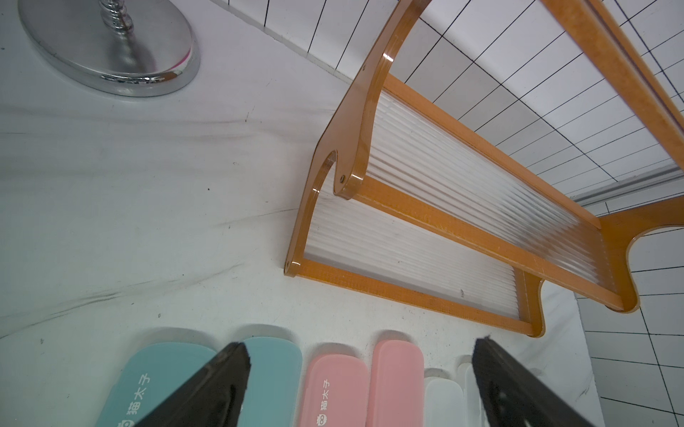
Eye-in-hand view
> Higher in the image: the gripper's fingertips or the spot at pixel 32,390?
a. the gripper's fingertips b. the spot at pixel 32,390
a
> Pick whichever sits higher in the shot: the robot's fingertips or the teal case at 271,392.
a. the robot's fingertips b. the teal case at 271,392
a
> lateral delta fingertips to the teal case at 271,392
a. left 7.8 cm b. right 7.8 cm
a
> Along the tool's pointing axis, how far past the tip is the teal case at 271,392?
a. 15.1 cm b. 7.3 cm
b
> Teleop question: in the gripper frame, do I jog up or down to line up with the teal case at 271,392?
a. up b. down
b
